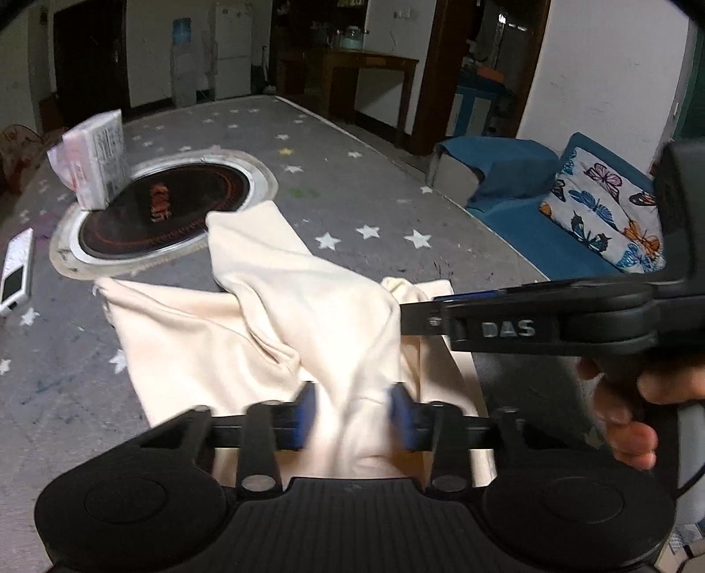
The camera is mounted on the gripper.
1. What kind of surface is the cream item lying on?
A grey tabletop with white stars
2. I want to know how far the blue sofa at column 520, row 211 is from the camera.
112.1 centimetres
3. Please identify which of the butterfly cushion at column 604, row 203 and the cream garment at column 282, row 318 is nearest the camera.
the cream garment
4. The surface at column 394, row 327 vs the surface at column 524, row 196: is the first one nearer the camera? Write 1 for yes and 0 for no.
1
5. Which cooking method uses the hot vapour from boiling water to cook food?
Steaming
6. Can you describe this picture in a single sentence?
A gripper is positioned over a crumpled cream cloth item on a table, with a room and seating in the background.
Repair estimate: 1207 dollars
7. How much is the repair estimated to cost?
The repair is estimated to cost 1207 dollars.
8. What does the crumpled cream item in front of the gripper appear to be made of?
It appears to be made of soft fabric.
